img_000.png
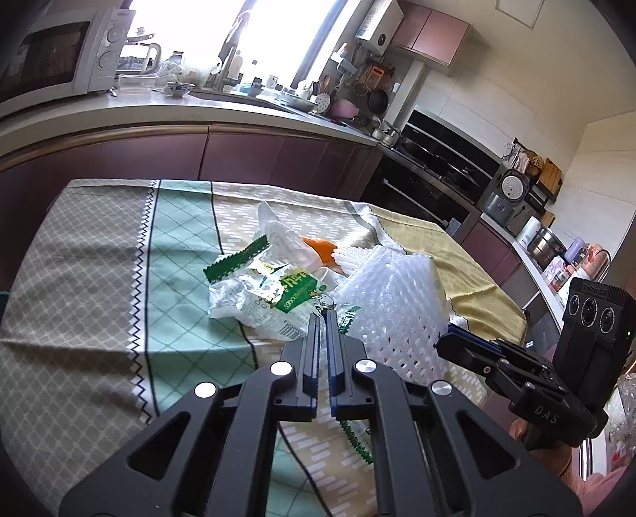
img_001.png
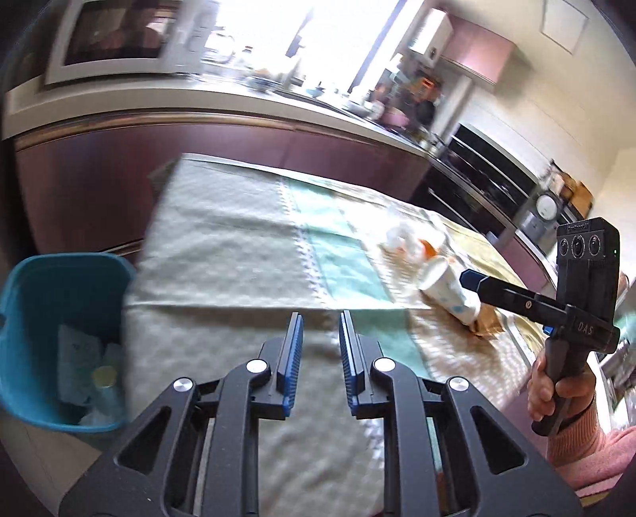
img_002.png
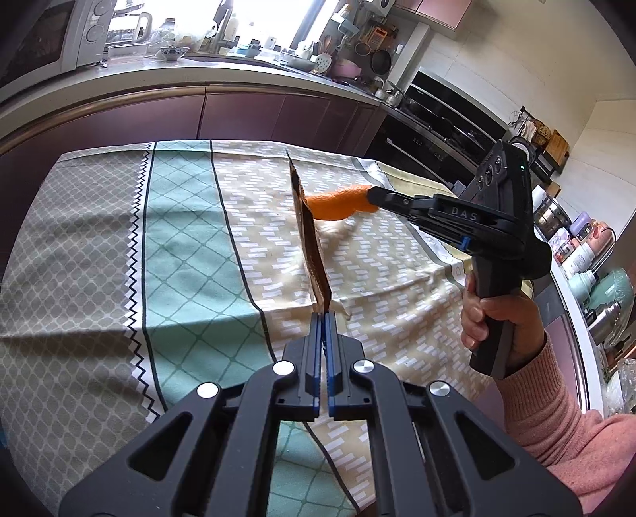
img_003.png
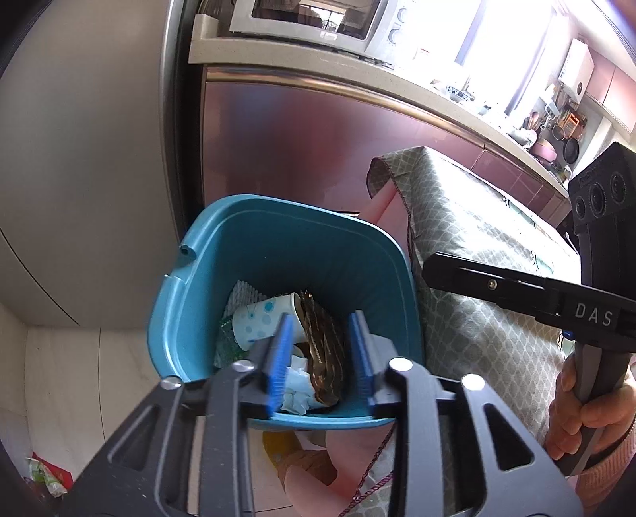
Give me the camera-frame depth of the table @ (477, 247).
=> 0.189 meters
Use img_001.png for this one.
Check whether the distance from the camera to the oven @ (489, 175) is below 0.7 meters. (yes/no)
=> No
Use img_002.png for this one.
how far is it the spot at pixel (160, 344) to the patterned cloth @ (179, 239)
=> 0.097 meters
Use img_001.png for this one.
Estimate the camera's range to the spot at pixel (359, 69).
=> 1.450 meters
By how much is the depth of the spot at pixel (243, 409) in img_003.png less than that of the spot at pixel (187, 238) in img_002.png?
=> 0.129 meters
